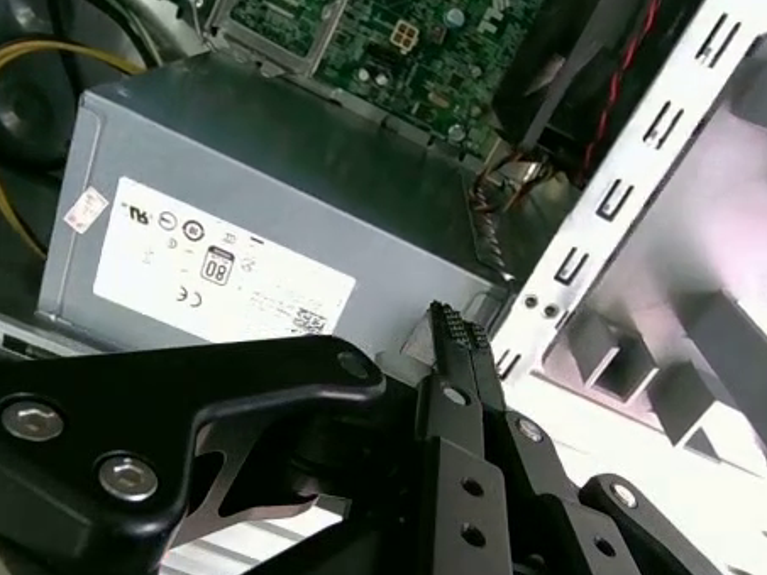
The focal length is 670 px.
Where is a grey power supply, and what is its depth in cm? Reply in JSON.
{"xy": [236, 208], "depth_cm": 20.6}
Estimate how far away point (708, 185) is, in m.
0.345
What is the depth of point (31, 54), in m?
0.322
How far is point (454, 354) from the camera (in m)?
0.144
